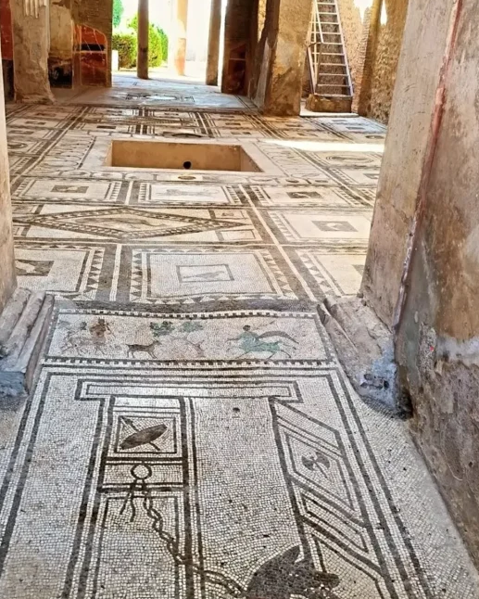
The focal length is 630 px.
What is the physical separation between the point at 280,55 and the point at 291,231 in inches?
197

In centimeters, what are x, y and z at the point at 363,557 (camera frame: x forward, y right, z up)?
(122, 24, -49)

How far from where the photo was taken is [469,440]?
1.30 meters

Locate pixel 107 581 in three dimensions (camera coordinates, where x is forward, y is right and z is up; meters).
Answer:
(1.11, -0.23, -0.50)

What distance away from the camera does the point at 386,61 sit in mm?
7697

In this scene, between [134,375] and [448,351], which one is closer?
[448,351]

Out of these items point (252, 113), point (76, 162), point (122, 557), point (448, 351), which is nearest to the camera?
point (122, 557)

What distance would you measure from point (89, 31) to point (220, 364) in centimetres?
905

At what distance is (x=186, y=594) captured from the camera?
1099mm

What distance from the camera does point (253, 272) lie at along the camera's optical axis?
2514 mm

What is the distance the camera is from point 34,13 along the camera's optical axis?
689 centimetres

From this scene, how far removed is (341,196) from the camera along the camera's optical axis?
3.95 metres

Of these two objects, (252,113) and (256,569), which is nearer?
(256,569)

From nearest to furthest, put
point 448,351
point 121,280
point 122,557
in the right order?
point 122,557 → point 448,351 → point 121,280

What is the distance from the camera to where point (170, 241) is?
9.30ft

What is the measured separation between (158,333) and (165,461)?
0.61 m

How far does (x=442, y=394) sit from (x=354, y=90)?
792 centimetres

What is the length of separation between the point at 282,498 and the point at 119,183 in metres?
2.93

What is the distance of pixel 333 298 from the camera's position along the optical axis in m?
2.14

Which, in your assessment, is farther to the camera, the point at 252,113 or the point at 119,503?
the point at 252,113

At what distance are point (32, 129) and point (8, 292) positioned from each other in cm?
419

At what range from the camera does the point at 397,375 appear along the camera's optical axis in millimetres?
1716

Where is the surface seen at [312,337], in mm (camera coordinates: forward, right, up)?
(2016, 232, -123)
